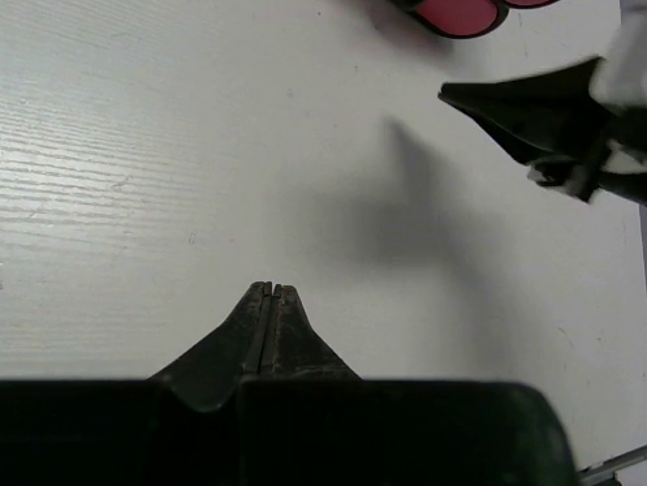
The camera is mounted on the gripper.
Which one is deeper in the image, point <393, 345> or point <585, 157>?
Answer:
point <393, 345>
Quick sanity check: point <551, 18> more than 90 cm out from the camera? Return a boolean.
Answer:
false
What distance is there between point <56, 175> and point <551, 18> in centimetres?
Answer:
57.0 cm
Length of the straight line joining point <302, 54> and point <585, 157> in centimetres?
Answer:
18.8 cm
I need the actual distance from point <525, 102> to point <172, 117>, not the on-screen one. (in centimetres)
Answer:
20.7 cm
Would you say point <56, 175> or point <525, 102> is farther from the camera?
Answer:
point <525, 102>
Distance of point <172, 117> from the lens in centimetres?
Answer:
28.2 cm
